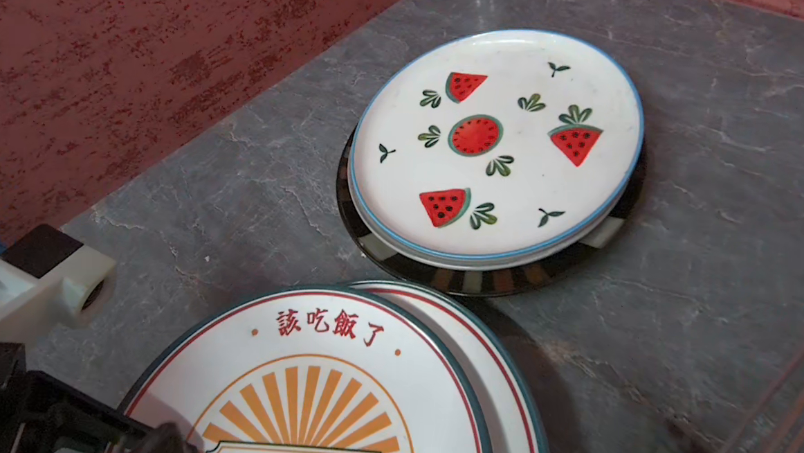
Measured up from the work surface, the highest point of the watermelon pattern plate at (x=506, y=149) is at 0.044 metres.
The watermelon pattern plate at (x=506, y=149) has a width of 0.202 metres.
